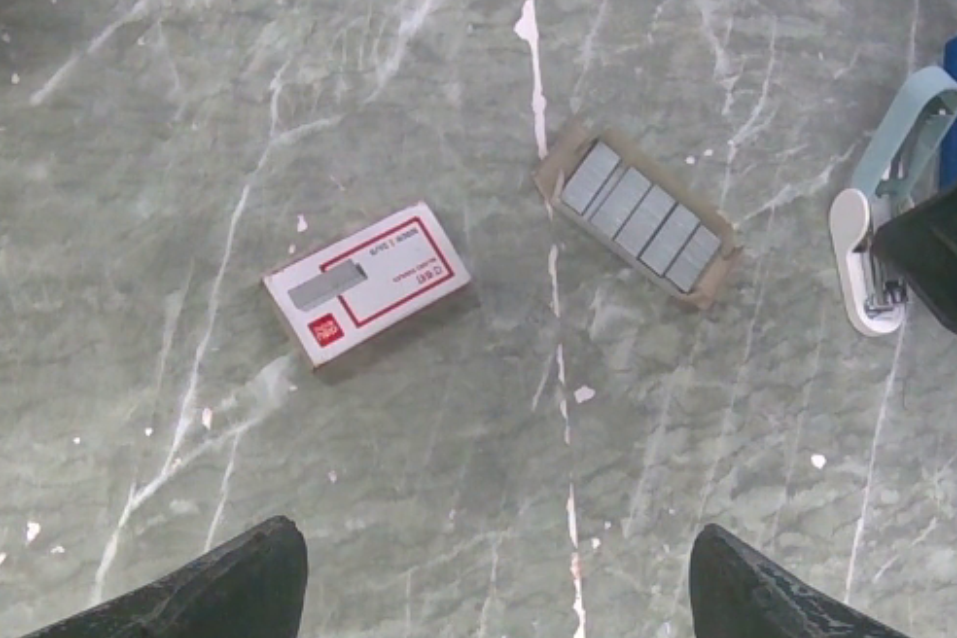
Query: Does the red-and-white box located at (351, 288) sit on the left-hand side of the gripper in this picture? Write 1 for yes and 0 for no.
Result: 1
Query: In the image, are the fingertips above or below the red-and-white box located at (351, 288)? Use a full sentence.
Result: The fingertips appear below the red-and-white box located at (351, 288) in the image.
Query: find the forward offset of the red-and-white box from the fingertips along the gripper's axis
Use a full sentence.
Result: The forward offset of the red-and-white box from the gripper's fingertips along the gripper's axis is 6.1 inches.
